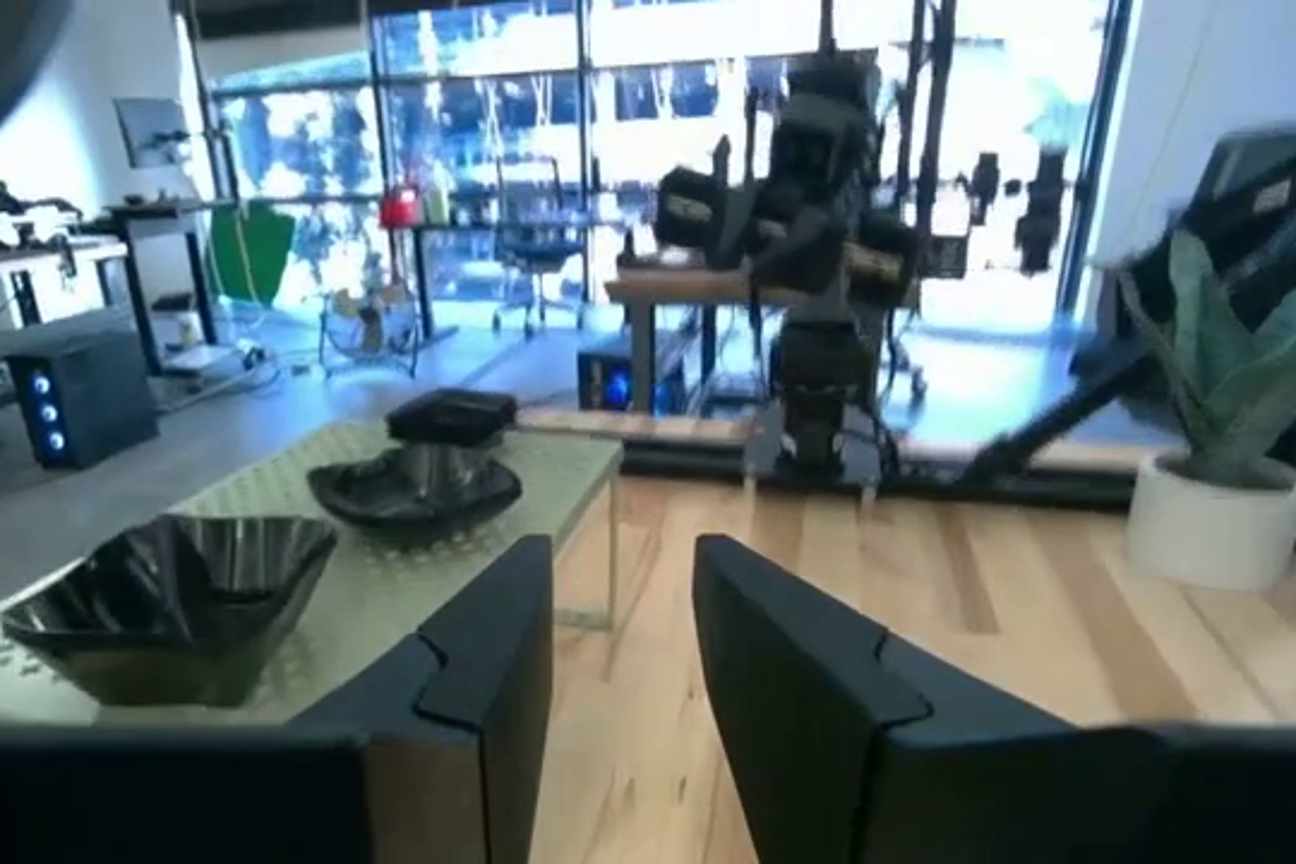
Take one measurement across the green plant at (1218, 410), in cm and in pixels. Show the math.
Real span ~ 14.8 cm
Edge pixels: (1218, 277), (1218, 483)
Apparent span = 483 - 277 = 206 px
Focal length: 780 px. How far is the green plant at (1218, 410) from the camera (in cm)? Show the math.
Depth = focal length * real span / apparent span = 780 * 14.8 / 206 = 56.0 cm
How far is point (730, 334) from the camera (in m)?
3.369
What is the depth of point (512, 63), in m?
4.342
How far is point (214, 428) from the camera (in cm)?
376.3
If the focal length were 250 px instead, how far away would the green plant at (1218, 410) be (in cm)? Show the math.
Depth = focal length * real span / apparent span = 250 * 14.8 / 206 = 18.0 cm
